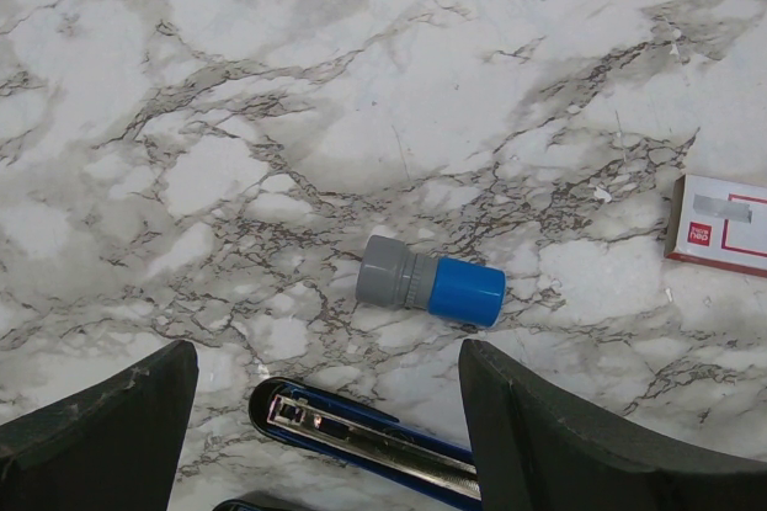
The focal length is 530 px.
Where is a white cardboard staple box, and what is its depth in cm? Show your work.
Location: (762, 232)
Opposite edges: (747, 272), (762, 187)
Span in pixels = √((762 − 747)² + (272 − 187)²) = 86 px
Actual span ≈ 4.0 cm
Distance = focal length × actual span / span in pixels = 530 × 4.0 / 86 = 24.7 cm
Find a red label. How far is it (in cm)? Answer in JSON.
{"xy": [701, 229], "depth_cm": 24.4}
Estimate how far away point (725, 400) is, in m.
0.241
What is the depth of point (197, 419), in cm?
26.6
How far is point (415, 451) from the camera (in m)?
0.228
